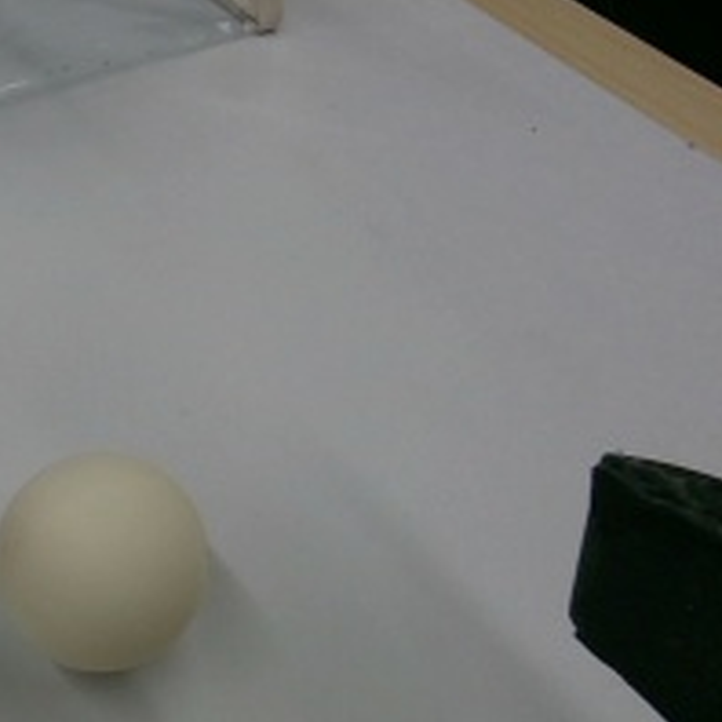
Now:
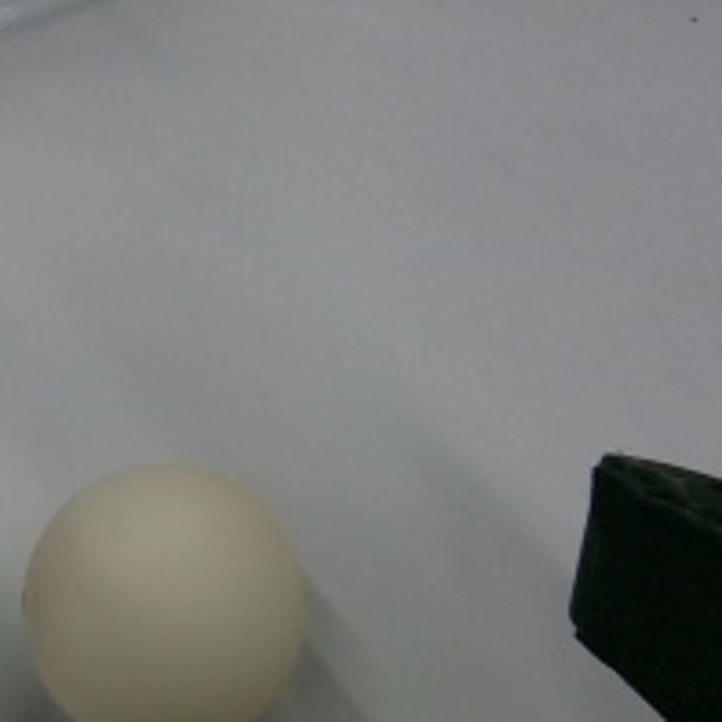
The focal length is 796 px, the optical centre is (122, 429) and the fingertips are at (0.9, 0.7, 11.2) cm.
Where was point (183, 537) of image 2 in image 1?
[120, 507]
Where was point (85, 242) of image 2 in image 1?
[39, 287]
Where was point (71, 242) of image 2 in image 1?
[27, 286]
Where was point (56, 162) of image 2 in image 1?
[15, 221]
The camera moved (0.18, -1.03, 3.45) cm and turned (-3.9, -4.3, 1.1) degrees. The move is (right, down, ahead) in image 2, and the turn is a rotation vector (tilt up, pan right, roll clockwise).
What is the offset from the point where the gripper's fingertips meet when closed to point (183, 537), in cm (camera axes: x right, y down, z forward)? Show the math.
Same point in image 1: (120, 507)
Lens distortion: small
With the camera's turn undone = (120, 507) rotated by (3.9, 4.3, -1.1) degrees = (181, 452)
Shift in y = 452 - 537 = -85 px
Pixels from centre = 452 - 429 = 23 px
Depth = (focal length × move down - pixels from centre × move ahead) / shift = (796 × (-1.03) - 23 × 3.45) / (-85) = (-819.88 - 79.35) / (-85) = -899.23 / (-85) = 10.6 cm
Right of the camera = (x - centre x) × depth / focal length = (183 - 122) × 10.6 / 796 = 0.8 cm
Down from the camera = (y - centre y) × depth / focal length = (537 - 429) × 10.6 / 796 = 1.4 cm
Offset = (right, down, depth) - fingertips = (0.8, 1.4, 10.6) - (0.9, 0.7, 11.2) = (-0.1, 0.7, -0.6) cm
Between the fingers? yes
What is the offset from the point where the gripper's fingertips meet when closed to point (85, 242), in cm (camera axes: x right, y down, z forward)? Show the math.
Same point in image 1: (39, 287)
Lens distortion: small, but the shift is too small to rely on once the turn is undone
Depth by eye ≈ 17.5 cm
Right of the camera = (x - centre x) × depth / focal length = (85 - 122) × 17.5 / 796 = -0.8 cm
Down from the camera = (y - centre y) × depth / focal length = (242 - 429) × 17.5 / 796 = -4.1 cm
Offset = (right, down, depth) - fingertips = (-0.8, -4.1, 17.5) - (0.9, 0.7, 11.2) = (-1.7, -4.8, 6.3) cm
Between the fingers? no
